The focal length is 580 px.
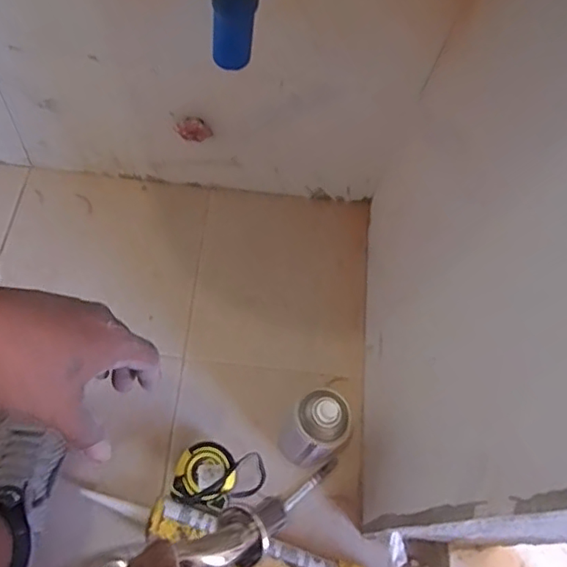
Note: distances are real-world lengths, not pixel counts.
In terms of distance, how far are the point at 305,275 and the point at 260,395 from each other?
19.7 cm

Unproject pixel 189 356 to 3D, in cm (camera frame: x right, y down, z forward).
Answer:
(-13.5, 10.1, 83.1)

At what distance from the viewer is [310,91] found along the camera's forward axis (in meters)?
0.735

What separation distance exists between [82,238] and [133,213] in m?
0.090

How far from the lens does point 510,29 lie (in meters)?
0.589

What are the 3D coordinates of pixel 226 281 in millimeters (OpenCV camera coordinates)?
(-89, -5, 896)

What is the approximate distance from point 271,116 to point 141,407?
43.8 cm

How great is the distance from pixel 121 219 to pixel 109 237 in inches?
1.41

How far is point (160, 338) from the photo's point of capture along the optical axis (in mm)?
835

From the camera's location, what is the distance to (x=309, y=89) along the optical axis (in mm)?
730

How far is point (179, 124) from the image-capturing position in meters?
0.772

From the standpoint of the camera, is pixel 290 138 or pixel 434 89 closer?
pixel 434 89

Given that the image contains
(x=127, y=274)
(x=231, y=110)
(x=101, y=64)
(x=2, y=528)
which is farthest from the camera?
(x=127, y=274)

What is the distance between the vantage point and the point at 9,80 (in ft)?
2.443

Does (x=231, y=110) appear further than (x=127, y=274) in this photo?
No

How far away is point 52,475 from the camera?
0.715 meters

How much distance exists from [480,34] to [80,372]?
1.728ft

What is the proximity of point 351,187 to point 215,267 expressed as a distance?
9.79 inches

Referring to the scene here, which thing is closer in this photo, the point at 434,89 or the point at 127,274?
the point at 434,89

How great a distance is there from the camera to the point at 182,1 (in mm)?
641

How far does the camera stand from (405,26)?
2.053 feet

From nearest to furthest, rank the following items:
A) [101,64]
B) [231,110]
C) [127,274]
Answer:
[101,64]
[231,110]
[127,274]

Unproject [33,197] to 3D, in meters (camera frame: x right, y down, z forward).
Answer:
(-0.417, -0.144, 0.926)
